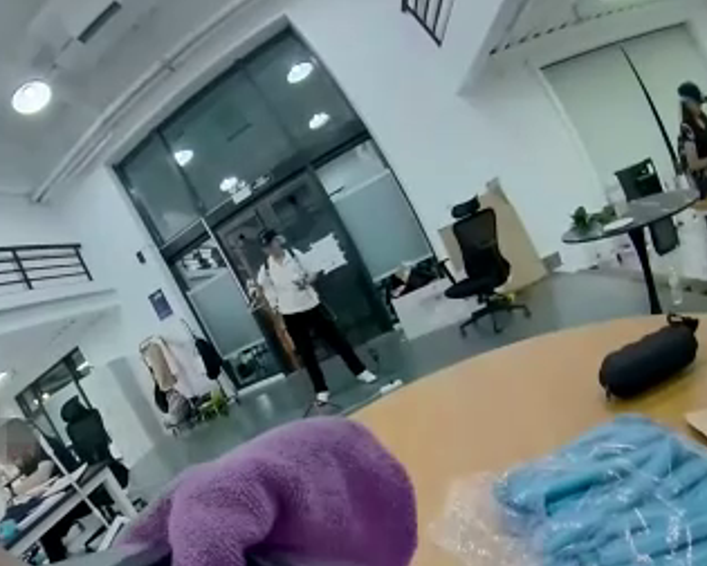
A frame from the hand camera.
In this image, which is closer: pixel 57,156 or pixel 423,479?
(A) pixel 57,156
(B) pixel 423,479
(B) pixel 423,479

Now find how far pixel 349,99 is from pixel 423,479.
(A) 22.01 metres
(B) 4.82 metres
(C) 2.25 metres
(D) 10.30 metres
(B) 4.82 metres

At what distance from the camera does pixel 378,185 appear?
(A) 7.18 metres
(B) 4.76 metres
(B) 4.76 metres

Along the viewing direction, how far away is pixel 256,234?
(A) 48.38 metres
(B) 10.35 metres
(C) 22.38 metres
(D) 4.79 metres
(D) 4.79 metres

